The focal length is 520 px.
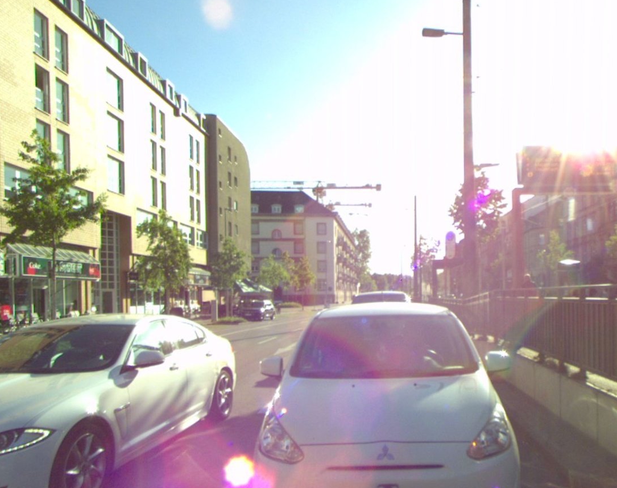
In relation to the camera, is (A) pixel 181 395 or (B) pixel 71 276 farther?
(B) pixel 71 276

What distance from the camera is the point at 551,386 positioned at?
5307 millimetres

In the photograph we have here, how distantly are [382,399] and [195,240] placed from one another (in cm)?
4752

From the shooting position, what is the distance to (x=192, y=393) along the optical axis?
5.93m

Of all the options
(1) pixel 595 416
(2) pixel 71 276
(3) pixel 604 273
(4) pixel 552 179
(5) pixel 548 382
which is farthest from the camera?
(3) pixel 604 273

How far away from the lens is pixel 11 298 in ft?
89.9

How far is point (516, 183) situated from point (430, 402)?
20.3 feet

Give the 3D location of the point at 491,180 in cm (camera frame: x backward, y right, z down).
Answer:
(-1723, 637, -217)

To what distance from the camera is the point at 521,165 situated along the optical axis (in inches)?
322

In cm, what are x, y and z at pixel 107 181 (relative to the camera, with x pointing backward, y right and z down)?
(-3519, -1204, -369)

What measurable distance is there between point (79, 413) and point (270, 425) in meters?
1.80

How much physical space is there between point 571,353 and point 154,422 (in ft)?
14.1

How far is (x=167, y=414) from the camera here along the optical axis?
5.31 m

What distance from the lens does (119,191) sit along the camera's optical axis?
40483 mm

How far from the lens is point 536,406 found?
586 cm

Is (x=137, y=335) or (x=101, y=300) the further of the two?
(x=101, y=300)

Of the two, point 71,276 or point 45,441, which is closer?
point 45,441

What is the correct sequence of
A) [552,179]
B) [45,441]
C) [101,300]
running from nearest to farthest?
[45,441]
[552,179]
[101,300]

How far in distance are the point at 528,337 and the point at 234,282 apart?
32.8m

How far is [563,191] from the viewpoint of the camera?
8.17 m

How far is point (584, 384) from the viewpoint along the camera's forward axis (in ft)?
15.4

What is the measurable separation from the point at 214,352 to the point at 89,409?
2.74 m

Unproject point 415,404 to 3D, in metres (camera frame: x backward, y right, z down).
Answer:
(-3.33, 0.74, 1.08)
